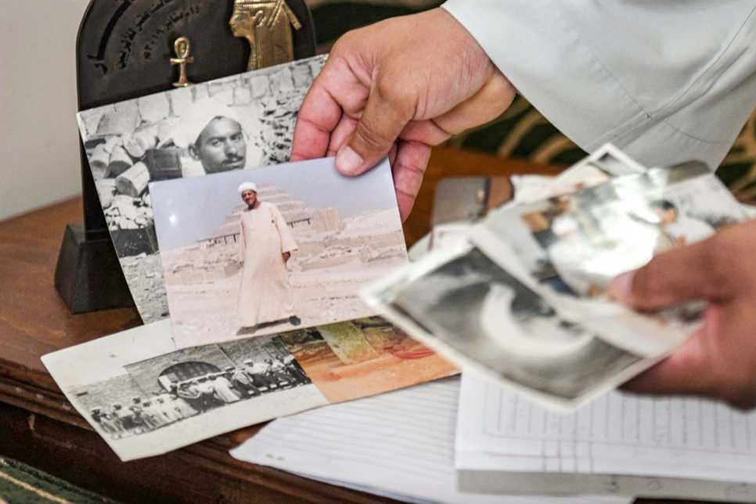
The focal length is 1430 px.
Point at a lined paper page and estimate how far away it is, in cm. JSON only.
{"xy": [381, 447], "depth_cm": 75.0}
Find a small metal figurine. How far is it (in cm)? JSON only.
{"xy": [264, 14], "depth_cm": 86.8}
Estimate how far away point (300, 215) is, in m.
0.828
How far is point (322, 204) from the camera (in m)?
0.834
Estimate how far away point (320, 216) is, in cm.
83.1
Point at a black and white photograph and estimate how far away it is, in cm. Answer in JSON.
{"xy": [499, 329], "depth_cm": 64.5}
